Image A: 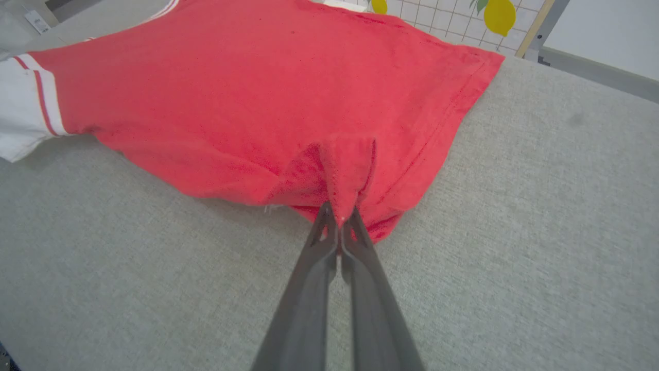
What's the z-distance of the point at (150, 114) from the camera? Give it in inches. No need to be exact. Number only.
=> 9
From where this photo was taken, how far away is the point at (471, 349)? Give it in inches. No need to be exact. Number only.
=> 5
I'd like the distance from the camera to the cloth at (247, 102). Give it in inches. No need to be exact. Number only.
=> 9
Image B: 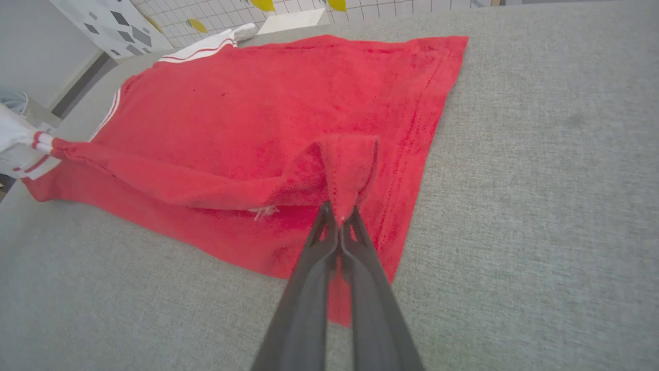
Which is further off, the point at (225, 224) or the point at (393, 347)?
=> point at (225, 224)
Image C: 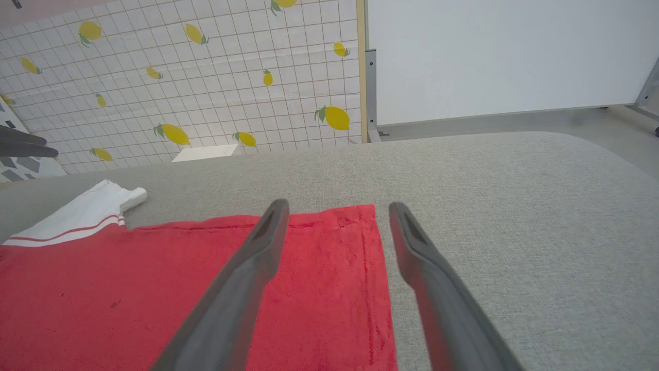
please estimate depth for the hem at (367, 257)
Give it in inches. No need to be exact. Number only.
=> 9
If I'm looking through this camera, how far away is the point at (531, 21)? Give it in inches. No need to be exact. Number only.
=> 34
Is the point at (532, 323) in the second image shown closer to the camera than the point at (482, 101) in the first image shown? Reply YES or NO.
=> YES
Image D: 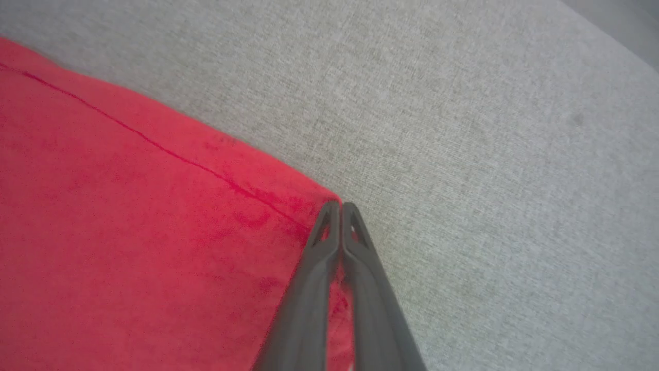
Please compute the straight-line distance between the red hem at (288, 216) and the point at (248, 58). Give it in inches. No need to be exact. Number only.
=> 3
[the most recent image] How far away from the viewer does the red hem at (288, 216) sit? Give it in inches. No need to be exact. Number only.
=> 4
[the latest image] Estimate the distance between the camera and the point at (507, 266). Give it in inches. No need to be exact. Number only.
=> 5
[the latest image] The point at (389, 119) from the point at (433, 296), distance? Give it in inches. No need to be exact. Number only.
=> 4
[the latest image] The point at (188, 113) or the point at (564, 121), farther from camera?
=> point at (564, 121)
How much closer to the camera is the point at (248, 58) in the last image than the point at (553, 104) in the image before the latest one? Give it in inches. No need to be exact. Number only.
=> 36
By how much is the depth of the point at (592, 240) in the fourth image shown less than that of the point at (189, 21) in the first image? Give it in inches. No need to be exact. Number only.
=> 7
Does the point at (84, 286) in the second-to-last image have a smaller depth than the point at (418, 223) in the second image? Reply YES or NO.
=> NO
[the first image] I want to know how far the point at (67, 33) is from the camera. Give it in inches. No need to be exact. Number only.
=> 14
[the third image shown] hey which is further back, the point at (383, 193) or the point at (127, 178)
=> point at (127, 178)
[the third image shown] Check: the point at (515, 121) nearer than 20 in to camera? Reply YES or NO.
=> NO
